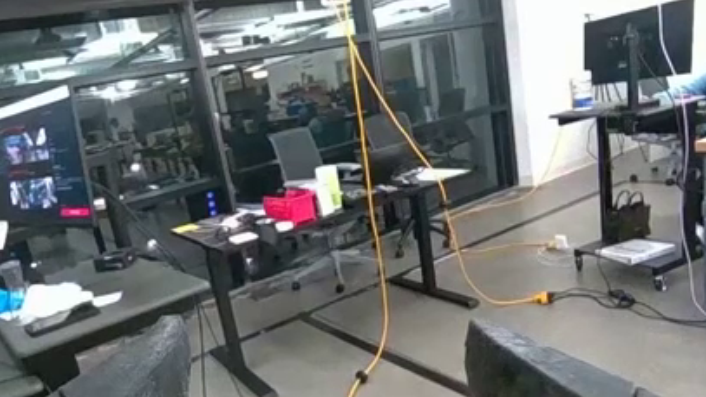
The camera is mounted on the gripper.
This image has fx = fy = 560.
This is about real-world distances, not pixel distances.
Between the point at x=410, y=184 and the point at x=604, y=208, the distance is 1.438 m.
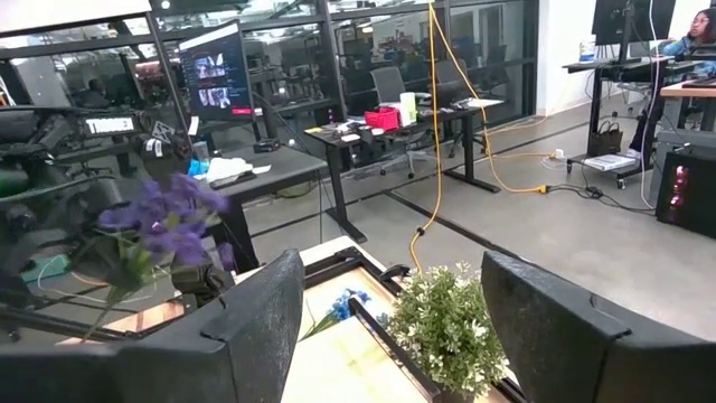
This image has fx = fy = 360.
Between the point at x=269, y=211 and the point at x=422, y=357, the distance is 3.381 m.
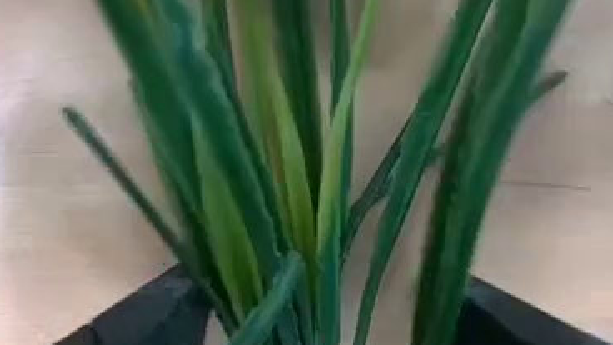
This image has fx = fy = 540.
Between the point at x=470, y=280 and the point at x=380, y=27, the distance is 0.047 m.
